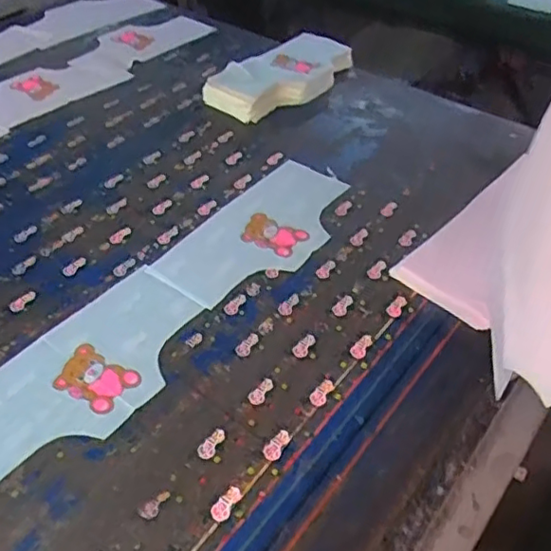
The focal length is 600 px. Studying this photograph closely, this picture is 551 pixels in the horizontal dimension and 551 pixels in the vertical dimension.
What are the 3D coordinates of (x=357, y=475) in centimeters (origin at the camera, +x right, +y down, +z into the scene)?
(7.8, 19.0, 57.4)

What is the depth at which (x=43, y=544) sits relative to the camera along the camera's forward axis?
1.713 ft

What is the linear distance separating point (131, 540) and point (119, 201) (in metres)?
0.489

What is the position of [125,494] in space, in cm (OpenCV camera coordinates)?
(-13.7, 20.0, 55.1)

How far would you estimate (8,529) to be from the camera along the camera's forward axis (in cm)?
53.2

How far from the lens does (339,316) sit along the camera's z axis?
704 mm

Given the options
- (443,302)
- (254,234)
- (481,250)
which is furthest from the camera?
(254,234)

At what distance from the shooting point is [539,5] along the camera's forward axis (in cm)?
155.4

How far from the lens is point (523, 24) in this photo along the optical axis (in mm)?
1654

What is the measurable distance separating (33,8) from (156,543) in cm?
138.5

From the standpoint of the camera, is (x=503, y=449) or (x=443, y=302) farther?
(x=443, y=302)

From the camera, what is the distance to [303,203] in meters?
0.860

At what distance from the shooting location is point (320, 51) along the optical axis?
1124mm

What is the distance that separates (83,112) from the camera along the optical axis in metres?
1.060

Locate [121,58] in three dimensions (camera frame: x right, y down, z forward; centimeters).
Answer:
(-30.9, -43.8, 121.5)

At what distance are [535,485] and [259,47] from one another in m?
1.254

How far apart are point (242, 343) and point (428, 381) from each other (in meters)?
0.208

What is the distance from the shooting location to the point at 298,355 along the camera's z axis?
0.666 meters

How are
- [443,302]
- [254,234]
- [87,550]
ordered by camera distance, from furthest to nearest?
[254,234]
[443,302]
[87,550]

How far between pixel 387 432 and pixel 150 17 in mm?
1136

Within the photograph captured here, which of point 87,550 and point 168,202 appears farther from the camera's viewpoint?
point 168,202

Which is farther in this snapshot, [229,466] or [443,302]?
[443,302]

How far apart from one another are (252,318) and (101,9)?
1022 millimetres
